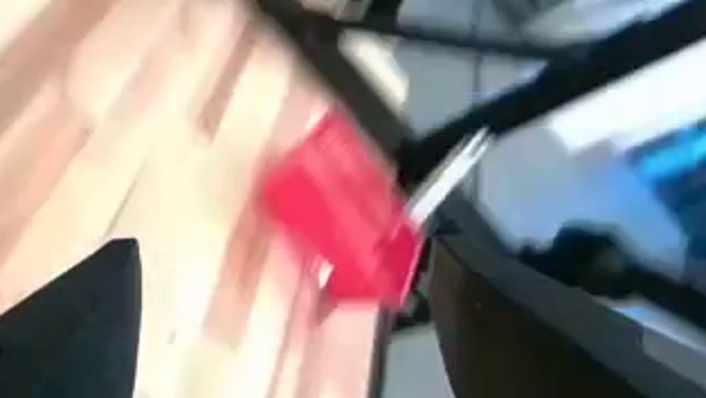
> Estimate, in the real 3D scene, the distance from the spot at pixel <659, 181> to the spot at pixel <239, 174>. (in centimetres) Just the number.
502.3
> Estimate, in the real 3D scene, the distance from the spot at pixel <68, 338> to the spot at pixel <369, 248>. (in centimetres) Just the number.
59.5
> Estimate, in the real 3D scene, the distance from the spot at pixel <565, 356> to the spot at pixel <675, 190>. (in centimetres) Just the number.
550.2
> Check whether the distance from the camera to the spot at pixel <675, 190> is below 250 cm. Answer yes or no.
No
